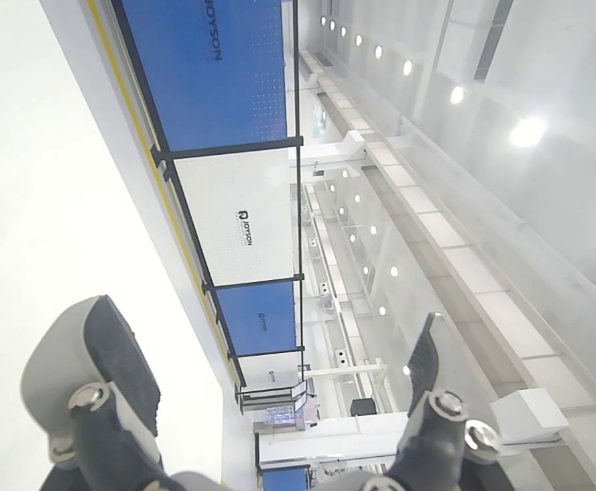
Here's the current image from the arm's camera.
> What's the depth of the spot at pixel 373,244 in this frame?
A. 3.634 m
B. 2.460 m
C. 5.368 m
C
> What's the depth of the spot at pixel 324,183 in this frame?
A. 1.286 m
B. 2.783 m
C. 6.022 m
C
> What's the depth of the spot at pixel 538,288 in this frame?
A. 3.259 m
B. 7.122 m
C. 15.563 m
A
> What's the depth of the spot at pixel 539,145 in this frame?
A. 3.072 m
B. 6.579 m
A
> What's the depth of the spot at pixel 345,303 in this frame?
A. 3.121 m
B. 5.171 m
B
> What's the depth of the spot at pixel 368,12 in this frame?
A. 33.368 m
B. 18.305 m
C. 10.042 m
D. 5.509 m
D
